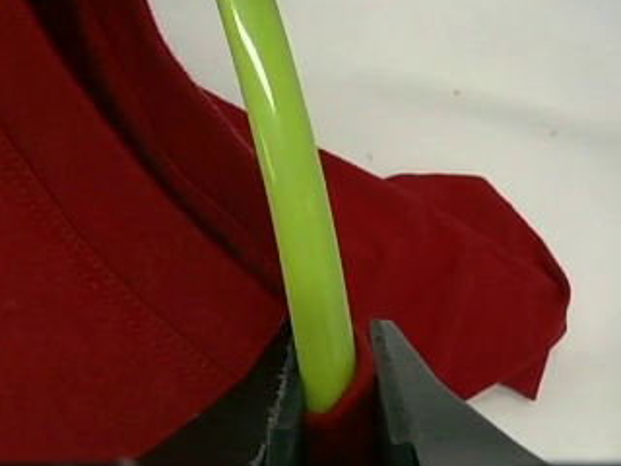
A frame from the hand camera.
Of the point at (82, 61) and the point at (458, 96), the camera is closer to the point at (82, 61).
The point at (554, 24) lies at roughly 64.4 cm from the camera.
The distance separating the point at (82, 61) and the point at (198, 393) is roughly 6.7 cm.
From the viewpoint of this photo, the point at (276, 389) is 10.4 cm away.
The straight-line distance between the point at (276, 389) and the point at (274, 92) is 4.0 cm.
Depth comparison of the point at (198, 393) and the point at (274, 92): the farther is the point at (198, 393).
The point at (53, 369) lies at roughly 15.6 cm from the camera.
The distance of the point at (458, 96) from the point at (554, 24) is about 16.1 cm.
